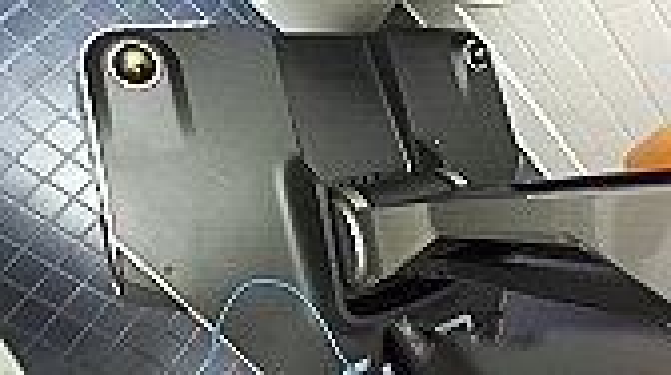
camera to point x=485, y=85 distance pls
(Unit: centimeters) 63.3 centimeters
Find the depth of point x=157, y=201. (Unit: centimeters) 39.1 centimeters
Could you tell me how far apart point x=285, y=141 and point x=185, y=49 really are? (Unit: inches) 6.4 inches
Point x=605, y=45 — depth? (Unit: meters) 0.767 meters
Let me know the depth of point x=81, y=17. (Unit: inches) 24.8 inches
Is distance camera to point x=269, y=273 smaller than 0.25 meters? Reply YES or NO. NO
